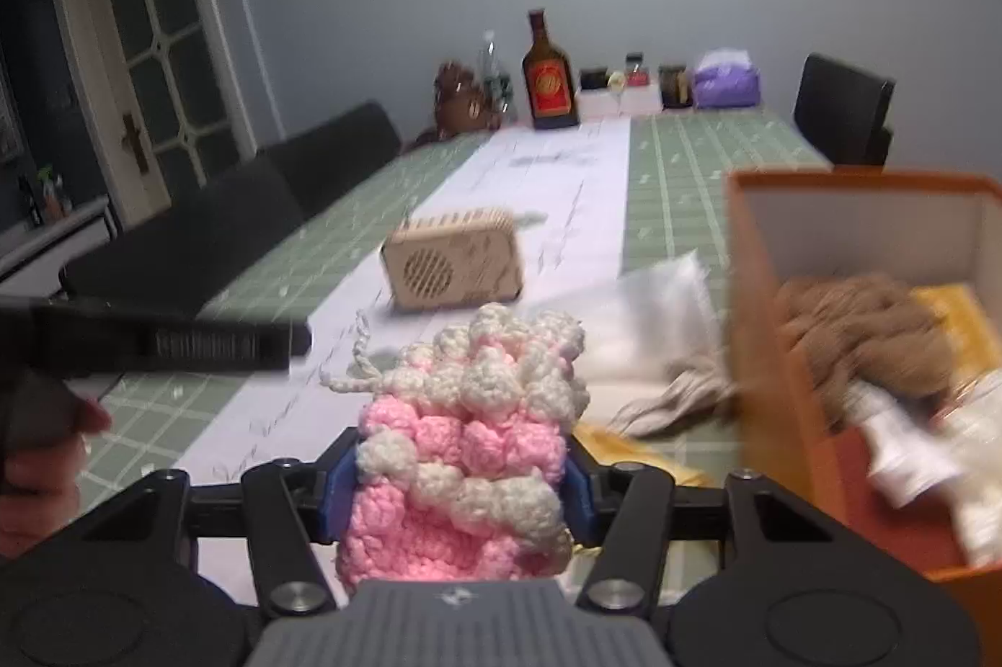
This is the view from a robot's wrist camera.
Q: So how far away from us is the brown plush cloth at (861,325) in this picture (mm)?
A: 239 millimetres
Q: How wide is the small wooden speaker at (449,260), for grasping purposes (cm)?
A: 7.9 centimetres
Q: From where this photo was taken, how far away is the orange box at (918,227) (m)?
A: 0.276 metres
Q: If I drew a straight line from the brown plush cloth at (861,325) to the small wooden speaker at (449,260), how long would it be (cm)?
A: 32.3 centimetres
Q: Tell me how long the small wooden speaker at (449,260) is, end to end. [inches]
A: 4.6 inches
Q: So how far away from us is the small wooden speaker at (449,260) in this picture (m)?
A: 0.460 metres
